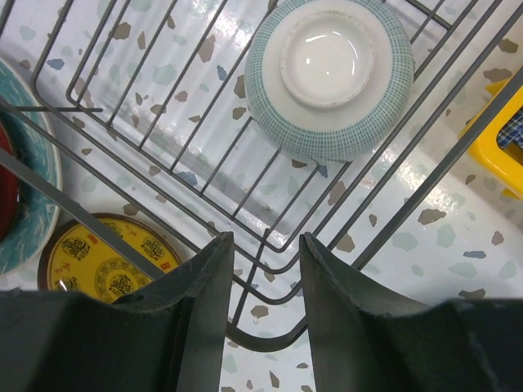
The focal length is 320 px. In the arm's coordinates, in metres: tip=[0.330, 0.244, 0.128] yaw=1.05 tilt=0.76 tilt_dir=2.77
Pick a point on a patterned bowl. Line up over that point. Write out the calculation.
Patterned bowl: at (329, 64)
Going straight down, the gripper lands at: (286, 204)
Offset right in the image ≈ 0.029 m
Offset up in the image ≈ 0.086 m
Image right, in the arm's axes = (cos(yaw), sin(yaw)) = (cos(1.05), sin(1.05)) = (0.498, 0.867)
Image up, in the arm's axes = (-sin(yaw), cos(yaw)) = (-0.867, 0.498)
Move = offset right * image right + offset up * image up = 0.029 * (0.498, 0.867) + 0.086 * (-0.867, 0.498) = (-0.060, 0.068) m
New position = tip + move = (0.330, 0.244) + (-0.060, 0.068) = (0.270, 0.312) m
Length of the move = sqrt((-0.060)^2 + 0.068^2) = 0.091 m
Lined up before the move (within 0.02 m)? 0.091 >= 0.02, so no
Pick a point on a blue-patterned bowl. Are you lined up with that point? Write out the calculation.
Blue-patterned bowl: at (29, 233)
Going straight down, the gripper lands at: (286, 204)
Offset right in the image ≈ -0.228 m
Offset up in the image ≈ -0.028 m
Image right, in the arm's axes = (cos(yaw), sin(yaw)) = (cos(1.05), sin(1.05)) = (0.498, 0.867)
Image up, in the arm's axes = (-sin(yaw), cos(yaw)) = (-0.867, 0.498)
Move = offset right * image right + offset up * image up = -0.228 * (0.498, 0.867) + (-0.028) * (-0.867, 0.498) = (-0.089, -0.212) m
New position = tip + move = (0.330, 0.244) + (-0.089, -0.212) = (0.241, 0.032) m
Length of the move = sqrt((-0.089)^2 + (-0.212)^2) = 0.230 m
Lined up (within 0.02 m)? 0.230 >= 0.02, so no
